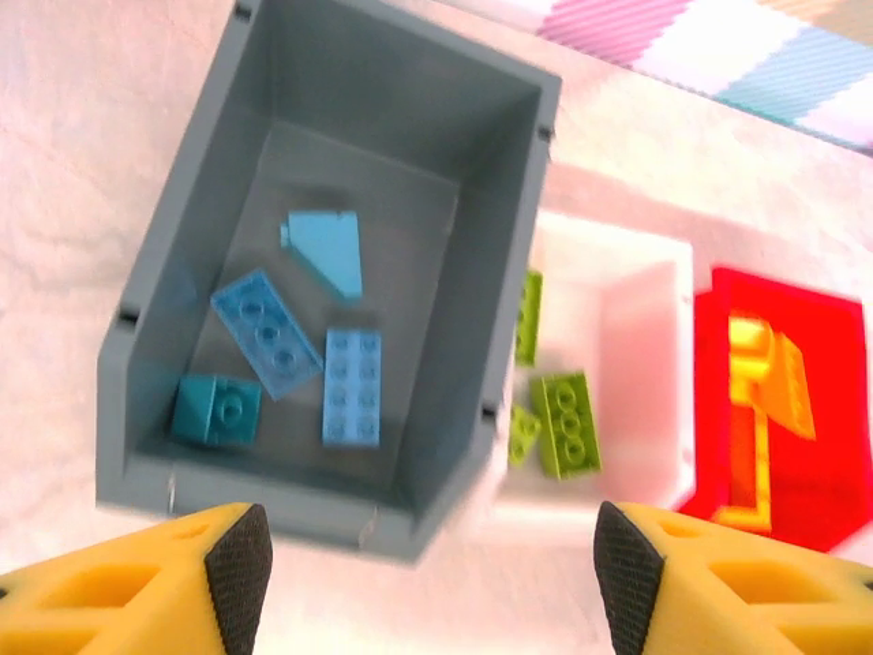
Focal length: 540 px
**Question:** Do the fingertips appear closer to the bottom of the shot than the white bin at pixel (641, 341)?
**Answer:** yes

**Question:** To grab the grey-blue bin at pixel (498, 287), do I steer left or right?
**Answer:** right

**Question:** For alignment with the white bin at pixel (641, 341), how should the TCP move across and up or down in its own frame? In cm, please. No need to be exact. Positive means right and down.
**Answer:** (+13, +8)

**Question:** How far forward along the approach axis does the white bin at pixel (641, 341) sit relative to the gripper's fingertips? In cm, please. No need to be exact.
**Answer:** 22

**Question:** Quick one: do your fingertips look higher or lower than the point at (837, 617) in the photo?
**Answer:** higher

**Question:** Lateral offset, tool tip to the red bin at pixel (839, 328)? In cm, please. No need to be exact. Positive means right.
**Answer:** +27

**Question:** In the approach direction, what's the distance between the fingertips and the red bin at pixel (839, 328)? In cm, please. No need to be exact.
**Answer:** 25

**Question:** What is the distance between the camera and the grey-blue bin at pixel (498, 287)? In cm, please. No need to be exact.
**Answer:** 24

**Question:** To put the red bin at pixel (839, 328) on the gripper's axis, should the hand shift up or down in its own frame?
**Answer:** down

